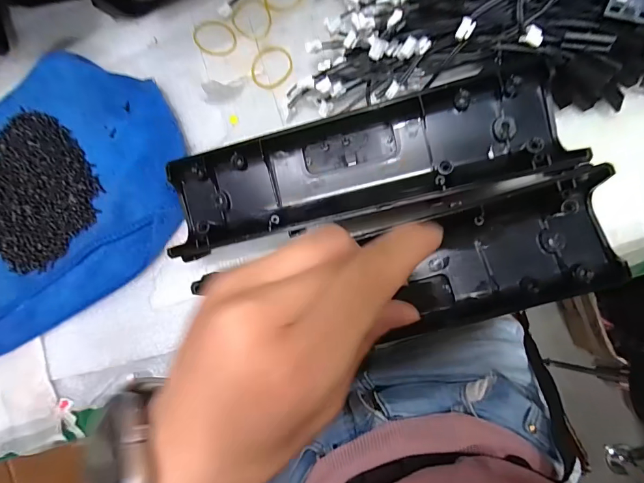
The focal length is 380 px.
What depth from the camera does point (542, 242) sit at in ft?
0.754

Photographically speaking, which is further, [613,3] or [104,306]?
[104,306]

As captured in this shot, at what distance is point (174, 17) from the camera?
0.920 ft

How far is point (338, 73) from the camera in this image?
24.4 cm

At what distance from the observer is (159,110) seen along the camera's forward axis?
26.9 centimetres

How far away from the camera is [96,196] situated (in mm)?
280

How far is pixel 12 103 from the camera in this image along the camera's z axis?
0.956 ft

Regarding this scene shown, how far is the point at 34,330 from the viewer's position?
0.285 meters

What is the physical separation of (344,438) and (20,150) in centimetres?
37.5

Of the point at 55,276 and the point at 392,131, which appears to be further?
the point at 55,276

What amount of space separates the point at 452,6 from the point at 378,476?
34.9cm

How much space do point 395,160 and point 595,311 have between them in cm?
72.4

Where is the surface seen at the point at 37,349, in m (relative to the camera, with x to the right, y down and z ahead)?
(-0.214, 0.081, 0.283)

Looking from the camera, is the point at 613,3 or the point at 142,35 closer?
the point at 613,3

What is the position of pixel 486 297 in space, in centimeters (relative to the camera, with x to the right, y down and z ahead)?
(10.2, 3.4, 23.3)

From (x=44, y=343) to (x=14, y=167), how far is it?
133mm

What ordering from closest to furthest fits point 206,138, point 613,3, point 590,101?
point 613,3
point 590,101
point 206,138

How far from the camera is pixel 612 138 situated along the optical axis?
0.234 metres

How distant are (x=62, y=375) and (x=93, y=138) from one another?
0.590 feet

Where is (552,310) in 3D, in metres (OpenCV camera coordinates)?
(0.594, 0.178, 0.966)

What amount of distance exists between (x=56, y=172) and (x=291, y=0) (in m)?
0.212

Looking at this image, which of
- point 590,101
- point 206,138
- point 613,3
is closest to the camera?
point 613,3

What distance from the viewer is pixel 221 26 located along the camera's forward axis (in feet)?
0.904
